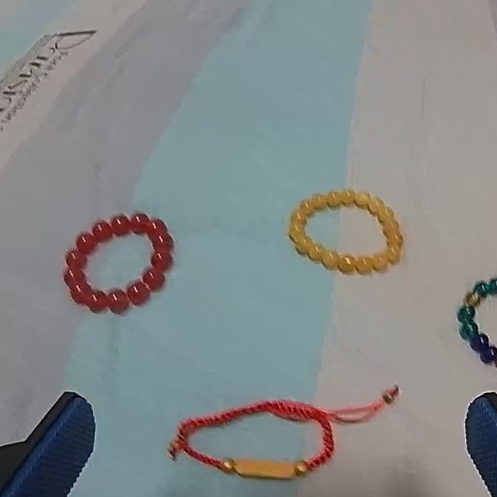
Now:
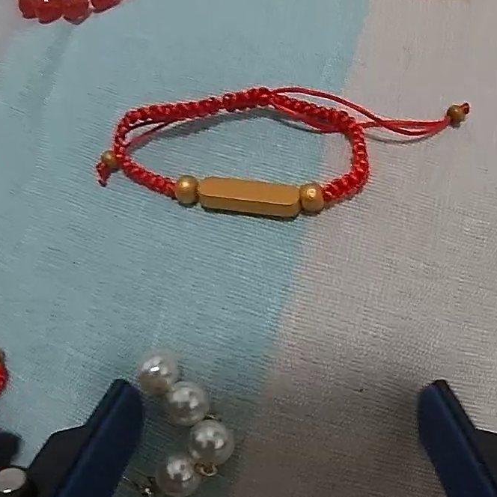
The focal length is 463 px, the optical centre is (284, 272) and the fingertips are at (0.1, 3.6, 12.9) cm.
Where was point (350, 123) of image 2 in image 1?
[321, 416]
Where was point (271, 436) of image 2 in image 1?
out of view
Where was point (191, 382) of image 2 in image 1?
out of view
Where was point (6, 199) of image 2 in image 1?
[108, 466]
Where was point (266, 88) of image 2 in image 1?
[267, 401]
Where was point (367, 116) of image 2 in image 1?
[331, 410]
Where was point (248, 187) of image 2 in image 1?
[264, 465]
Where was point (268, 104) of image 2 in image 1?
[269, 410]
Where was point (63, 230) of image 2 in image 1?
[152, 488]
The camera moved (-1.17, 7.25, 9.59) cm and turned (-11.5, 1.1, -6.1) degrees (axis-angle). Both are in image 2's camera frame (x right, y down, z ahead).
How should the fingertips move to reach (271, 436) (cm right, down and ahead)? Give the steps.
Same point in image 1: out of view, so can't triangulate
Depth by eye ≈ 11.0 cm
Right of the camera ≈ -0.3 cm
Down from the camera ≈ 4.1 cm
Offset = (right, down, depth) - fingertips = (-0.3, 4.1, 11.0) - (0.1, 3.6, 12.9) = (-0.4, 0.5, -1.9) cm
If I closed now, would that point be between the fingertips? yes
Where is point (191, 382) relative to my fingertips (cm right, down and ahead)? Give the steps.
Same point in image 1: out of view, so can't triangulate
Depth by eye ≈ 11.5 cm
Right of the camera = (x - centre x) × depth / focal length = (191 - 284) × 11.5 / 463 = -2.3 cm
Down from the camera = (y - centre y) × depth / focal length = (382 - 272) × 11.5 / 463 = 2.7 cm
Offset = (right, down, depth) - fingertips = (-2.3, 2.7, 11.5) - (0.1, 3.6, 12.9) = (-2.4, -0.9, -1.4) cm
If I closed now, would that point be between the fingertips? maybe
